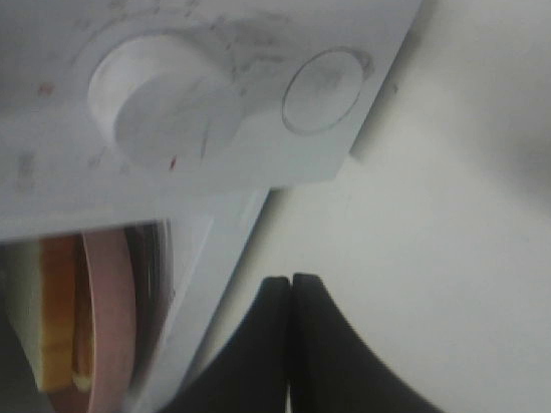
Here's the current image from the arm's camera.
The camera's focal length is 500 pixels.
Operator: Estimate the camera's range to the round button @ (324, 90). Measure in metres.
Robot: 0.176 metres.
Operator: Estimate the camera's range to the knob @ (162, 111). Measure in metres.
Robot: 0.125 metres.
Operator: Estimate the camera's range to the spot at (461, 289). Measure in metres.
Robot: 0.199 metres.
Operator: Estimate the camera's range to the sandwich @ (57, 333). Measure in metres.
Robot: 0.338 metres.
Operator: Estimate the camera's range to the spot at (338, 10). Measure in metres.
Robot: 0.155 metres.
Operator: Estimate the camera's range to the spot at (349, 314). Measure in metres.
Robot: 0.251 metres.
